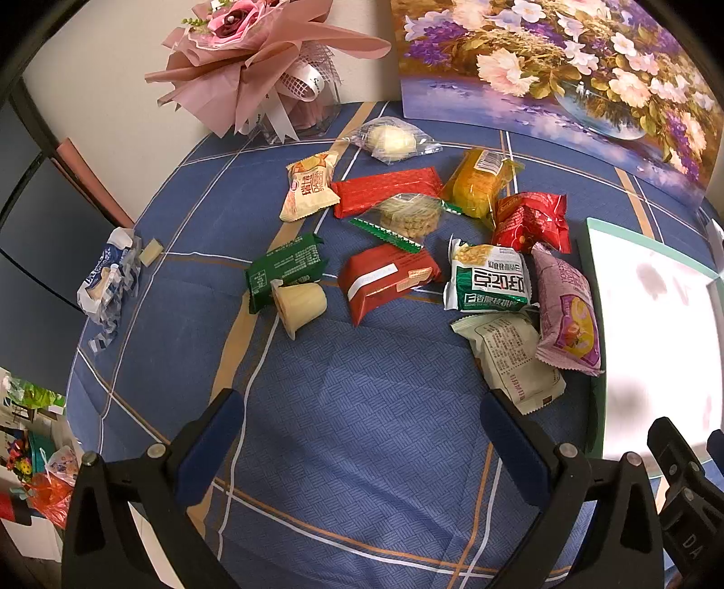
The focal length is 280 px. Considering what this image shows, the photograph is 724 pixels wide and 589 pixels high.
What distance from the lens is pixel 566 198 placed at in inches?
7.34

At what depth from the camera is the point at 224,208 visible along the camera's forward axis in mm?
335

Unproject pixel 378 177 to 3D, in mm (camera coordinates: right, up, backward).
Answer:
(19, 148, -283)

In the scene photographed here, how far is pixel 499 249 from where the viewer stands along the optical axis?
199 millimetres

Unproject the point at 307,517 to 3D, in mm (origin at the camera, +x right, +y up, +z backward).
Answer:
(-40, -153, -163)

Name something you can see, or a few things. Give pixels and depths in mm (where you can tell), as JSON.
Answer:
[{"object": "blue plaid worktop", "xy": [362, 453], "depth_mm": 179}, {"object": "blue-clothed counter", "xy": [362, 408], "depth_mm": 194}, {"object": "white tray", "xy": [656, 335]}, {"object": "green packet", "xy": [283, 270], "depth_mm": 231}, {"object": "jelly cup", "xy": [301, 304], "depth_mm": 211}, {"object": "pink packet", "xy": [568, 313], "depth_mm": 143}]

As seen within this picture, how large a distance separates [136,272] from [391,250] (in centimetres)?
36.9

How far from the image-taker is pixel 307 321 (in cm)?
21.9

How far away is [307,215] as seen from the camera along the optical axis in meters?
0.269

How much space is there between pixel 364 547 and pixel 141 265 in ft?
1.510

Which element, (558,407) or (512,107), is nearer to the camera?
(558,407)

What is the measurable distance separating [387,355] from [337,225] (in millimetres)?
145

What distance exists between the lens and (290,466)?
183 mm

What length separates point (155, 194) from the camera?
439 mm

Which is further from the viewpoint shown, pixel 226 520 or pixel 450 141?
pixel 450 141

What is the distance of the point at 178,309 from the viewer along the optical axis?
273 mm

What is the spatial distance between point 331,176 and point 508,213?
0.203 metres
